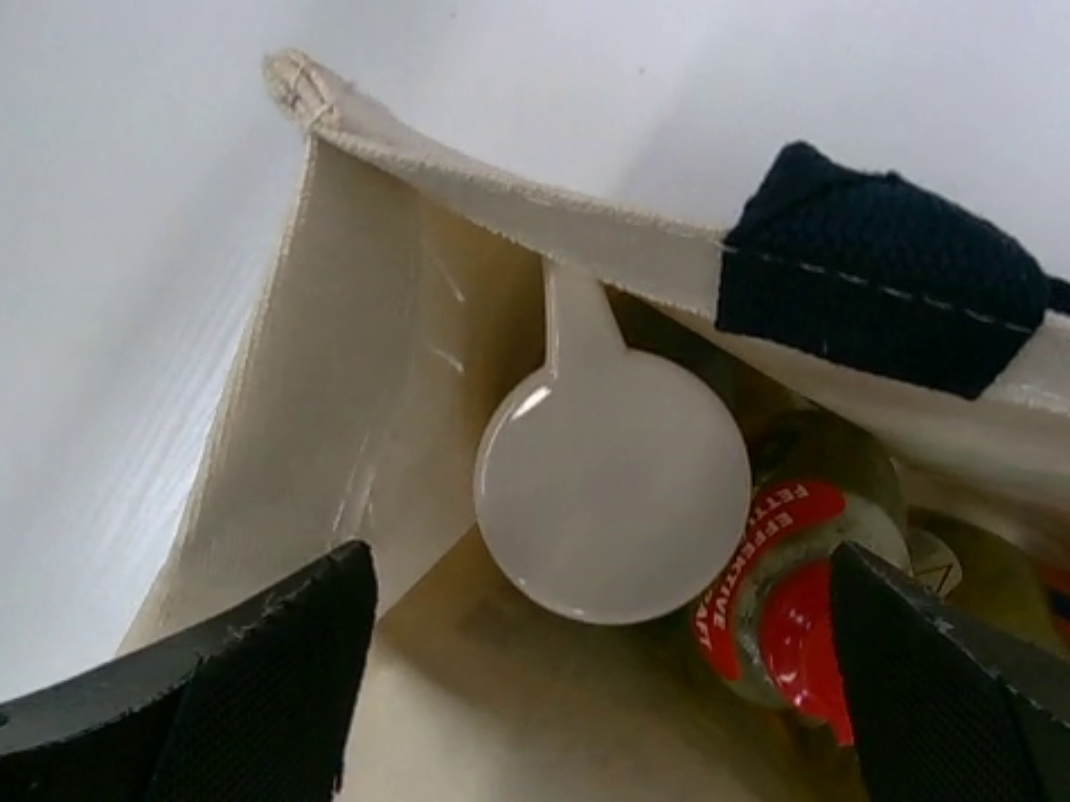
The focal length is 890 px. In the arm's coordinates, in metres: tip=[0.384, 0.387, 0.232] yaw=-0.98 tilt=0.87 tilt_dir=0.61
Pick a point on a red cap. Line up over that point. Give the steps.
Red cap: at (796, 640)
Spot straight below the gripper: (597, 554)
Error right in the image ≈ 0.037 m
Error up in the image ≈ -0.018 m
Image right, in the arm's axes = (cos(yaw), sin(yaw)) = (cos(-0.98), sin(-0.98)) = (0.557, -0.830)
Image up, in the arm's axes = (-sin(yaw), cos(yaw)) = (0.830, 0.557)
Move = error right × image right + error up × image up = 0.037 × (0.557, -0.830) + (-0.018) × (0.830, 0.557) = (0.006, -0.041) m
Target = tip + move = (0.384, 0.387) + (0.006, -0.041) = (0.390, 0.346) m
Length of the move = √(0.006² + (-0.041)²) = 0.041 m
Already lined up (within 0.02 m)? 0.041 ≥ 0.02, so no
